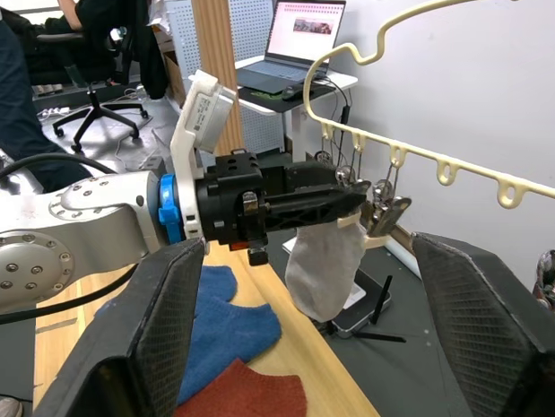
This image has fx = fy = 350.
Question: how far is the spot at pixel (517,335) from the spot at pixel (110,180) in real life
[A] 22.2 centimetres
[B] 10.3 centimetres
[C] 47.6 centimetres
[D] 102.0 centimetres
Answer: A

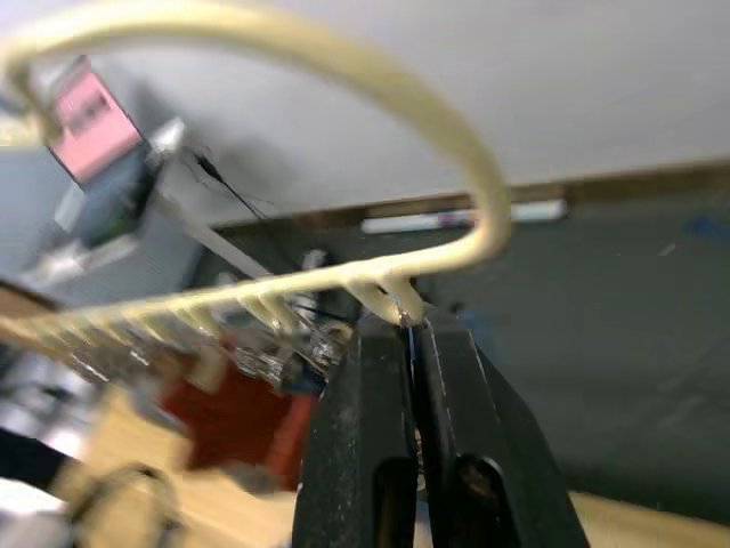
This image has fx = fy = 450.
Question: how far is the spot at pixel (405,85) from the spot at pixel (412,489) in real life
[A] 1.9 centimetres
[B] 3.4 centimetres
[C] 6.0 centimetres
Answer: C

